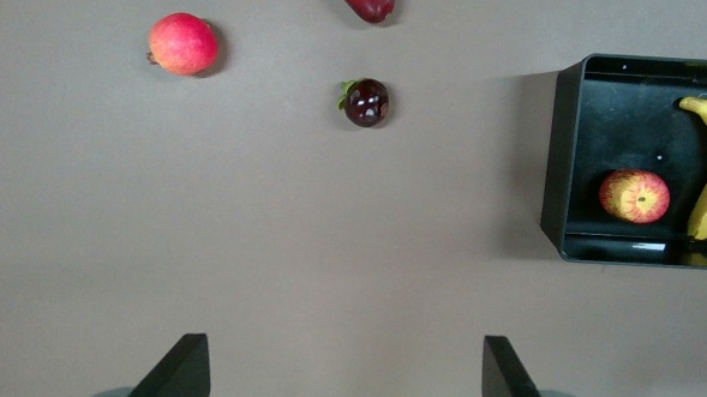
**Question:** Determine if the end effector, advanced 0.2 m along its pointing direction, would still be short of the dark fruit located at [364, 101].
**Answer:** yes

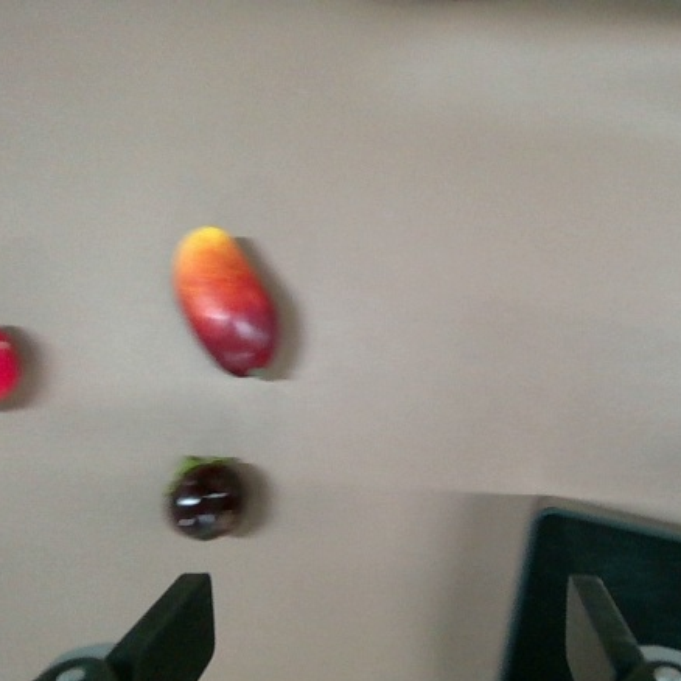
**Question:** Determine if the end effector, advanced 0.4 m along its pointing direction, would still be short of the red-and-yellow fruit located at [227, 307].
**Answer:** no

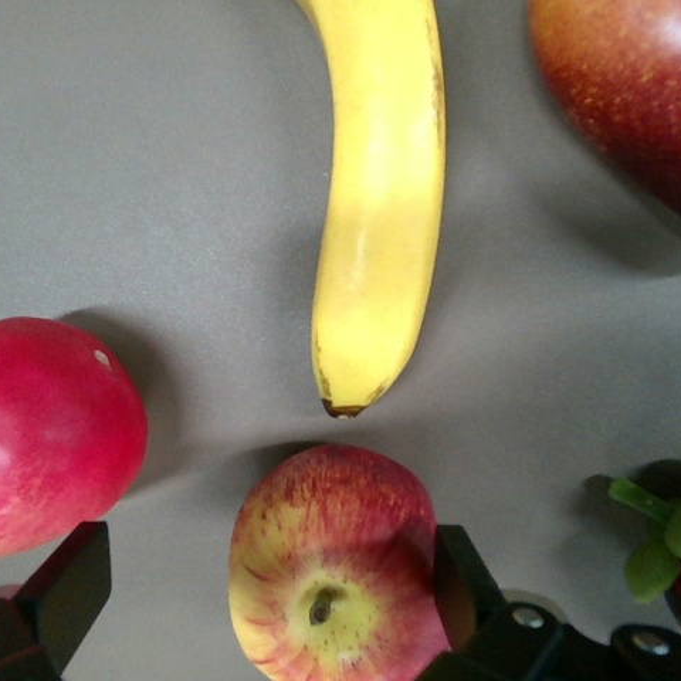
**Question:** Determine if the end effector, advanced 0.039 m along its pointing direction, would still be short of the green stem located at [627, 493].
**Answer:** no

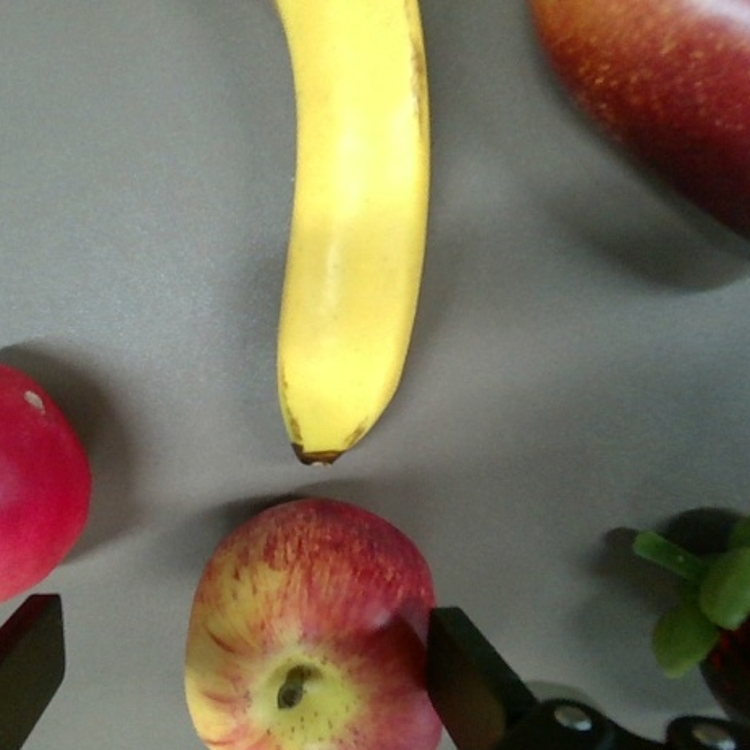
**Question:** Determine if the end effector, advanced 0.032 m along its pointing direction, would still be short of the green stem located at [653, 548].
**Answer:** no

